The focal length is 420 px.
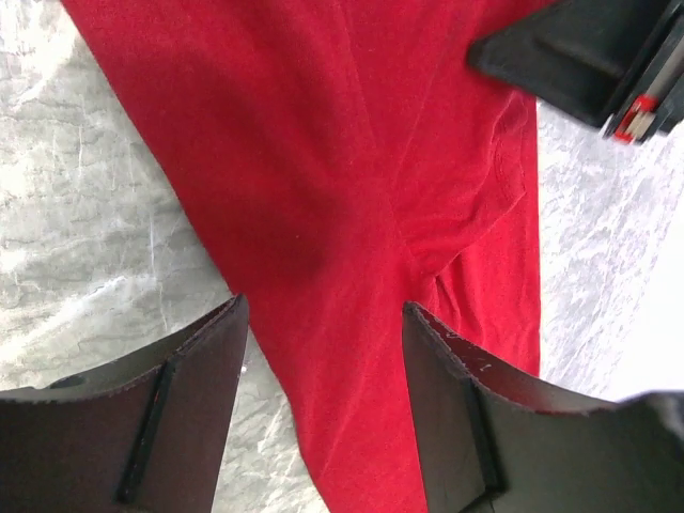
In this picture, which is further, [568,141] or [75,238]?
[568,141]

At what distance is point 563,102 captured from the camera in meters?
0.20

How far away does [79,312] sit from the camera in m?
0.16

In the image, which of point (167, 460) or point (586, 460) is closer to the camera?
point (586, 460)

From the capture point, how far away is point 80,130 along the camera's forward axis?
14.4 centimetres

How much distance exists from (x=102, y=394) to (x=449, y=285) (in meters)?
0.24

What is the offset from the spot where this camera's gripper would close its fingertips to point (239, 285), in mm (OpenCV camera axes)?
(-41, -5, 46)

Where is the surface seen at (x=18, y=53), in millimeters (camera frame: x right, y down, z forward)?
(-100, -64, 129)

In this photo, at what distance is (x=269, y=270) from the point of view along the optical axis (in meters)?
0.20

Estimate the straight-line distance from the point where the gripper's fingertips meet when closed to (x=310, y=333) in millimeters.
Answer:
82

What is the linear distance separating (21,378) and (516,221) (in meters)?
0.30

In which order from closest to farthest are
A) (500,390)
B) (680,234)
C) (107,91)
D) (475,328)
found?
(500,390) → (107,91) → (475,328) → (680,234)

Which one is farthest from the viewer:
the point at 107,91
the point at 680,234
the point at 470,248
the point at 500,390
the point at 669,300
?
the point at 669,300

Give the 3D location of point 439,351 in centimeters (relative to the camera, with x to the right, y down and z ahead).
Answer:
(2.3, 2.1, 9.7)

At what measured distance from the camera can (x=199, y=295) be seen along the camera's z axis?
0.620 feet

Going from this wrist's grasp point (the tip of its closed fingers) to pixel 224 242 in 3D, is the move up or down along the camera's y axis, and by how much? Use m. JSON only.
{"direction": "up", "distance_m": 0.025}

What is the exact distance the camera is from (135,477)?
7.2 centimetres

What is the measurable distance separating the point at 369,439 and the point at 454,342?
21.4 cm

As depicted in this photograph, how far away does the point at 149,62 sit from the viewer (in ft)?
0.48

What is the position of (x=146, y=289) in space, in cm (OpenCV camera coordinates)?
(-8.1, 1.3, 17.5)

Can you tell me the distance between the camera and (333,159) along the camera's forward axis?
0.19 metres

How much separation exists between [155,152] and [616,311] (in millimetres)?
567

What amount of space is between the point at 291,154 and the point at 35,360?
5.08 inches

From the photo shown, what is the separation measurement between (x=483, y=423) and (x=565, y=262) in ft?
1.26

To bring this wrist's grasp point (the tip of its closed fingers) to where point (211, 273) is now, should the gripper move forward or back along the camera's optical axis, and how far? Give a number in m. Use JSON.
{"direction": "forward", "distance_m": 0.040}

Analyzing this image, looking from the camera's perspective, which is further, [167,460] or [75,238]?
[75,238]

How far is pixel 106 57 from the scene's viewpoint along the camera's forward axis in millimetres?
139
